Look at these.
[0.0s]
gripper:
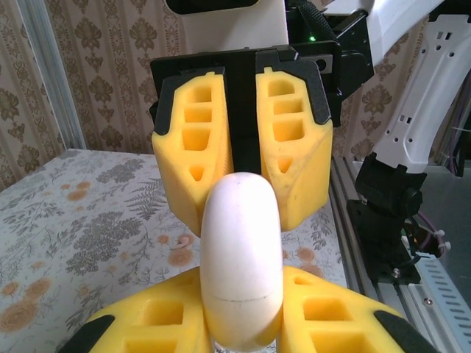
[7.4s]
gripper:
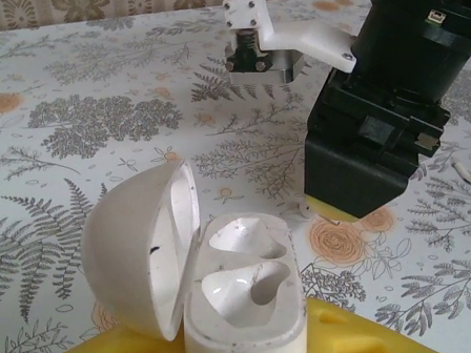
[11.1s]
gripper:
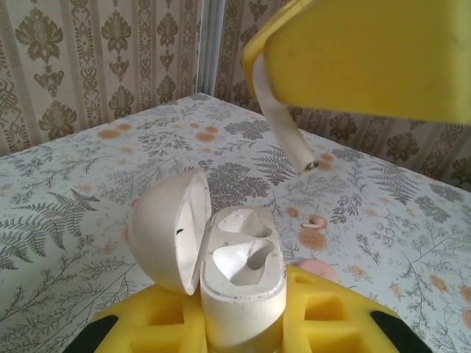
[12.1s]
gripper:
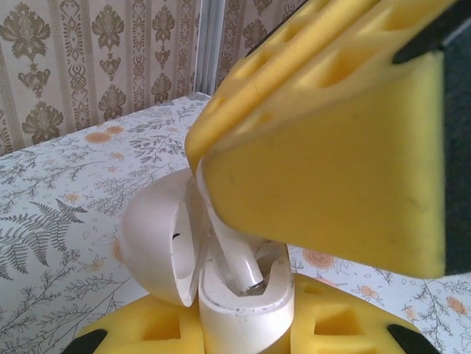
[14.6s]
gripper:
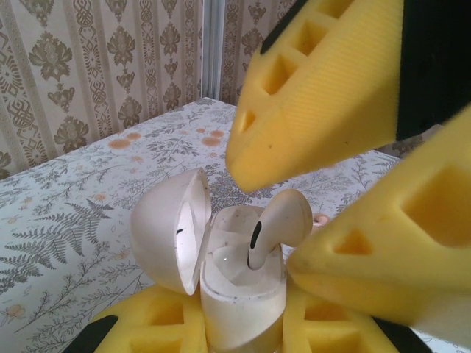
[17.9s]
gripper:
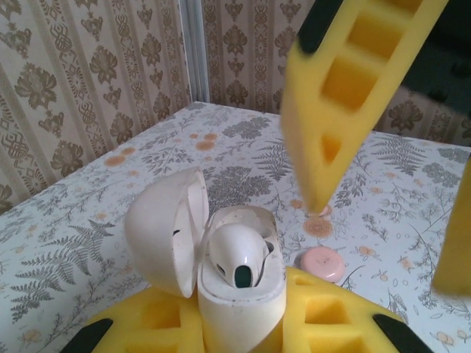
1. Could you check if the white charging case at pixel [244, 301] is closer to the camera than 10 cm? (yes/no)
yes
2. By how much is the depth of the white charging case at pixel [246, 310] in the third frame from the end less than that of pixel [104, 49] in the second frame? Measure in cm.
39.2
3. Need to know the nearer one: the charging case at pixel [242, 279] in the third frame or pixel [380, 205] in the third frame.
charging case at pixel [242, 279] in the third frame
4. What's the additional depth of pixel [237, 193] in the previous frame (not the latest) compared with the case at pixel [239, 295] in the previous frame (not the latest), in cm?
40.8
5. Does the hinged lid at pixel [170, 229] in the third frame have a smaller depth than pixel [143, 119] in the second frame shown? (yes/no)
yes
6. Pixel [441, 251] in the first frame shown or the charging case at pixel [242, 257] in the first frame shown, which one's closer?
charging case at pixel [242, 257] in the first frame shown
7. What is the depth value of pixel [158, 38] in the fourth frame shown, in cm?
65.8
